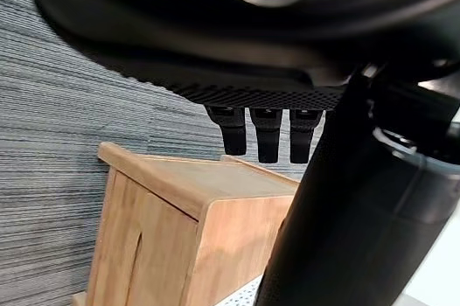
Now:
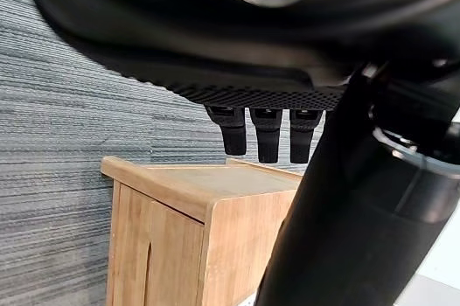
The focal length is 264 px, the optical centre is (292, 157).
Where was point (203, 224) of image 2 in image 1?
[197, 221]
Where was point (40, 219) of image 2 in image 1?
[33, 197]
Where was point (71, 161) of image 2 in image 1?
[69, 143]
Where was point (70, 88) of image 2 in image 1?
[77, 72]
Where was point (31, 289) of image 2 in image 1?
[15, 265]
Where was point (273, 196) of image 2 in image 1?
[266, 201]
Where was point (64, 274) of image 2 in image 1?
[49, 253]
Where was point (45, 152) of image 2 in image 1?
[44, 132]
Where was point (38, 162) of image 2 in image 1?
[36, 141]
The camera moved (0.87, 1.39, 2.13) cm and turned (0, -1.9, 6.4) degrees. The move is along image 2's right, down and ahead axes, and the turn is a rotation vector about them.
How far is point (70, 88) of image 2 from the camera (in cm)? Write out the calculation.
Same point in image 1: (77, 72)
Lens distortion: small
Without the rotation = (77, 72) rotated by (0, 1.9, -6.4) degrees = (83, 98)
Shift in x = 83 - 70 = 13 px
Pixels from centre = 83 - 292 = -209 px
Depth = (focal length * move right - pixels from centre * move ahead) / shift = (264 * 0.87 - (-209) * 2.13) / 13 = (229.68 - (-445.17)) / 13 = 674.85 / 13 = 51.9 cm
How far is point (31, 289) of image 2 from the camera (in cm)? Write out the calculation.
Same point in image 1: (15, 265)
Lens distortion: too large to triangulate
Depth ~ 52.8 cm
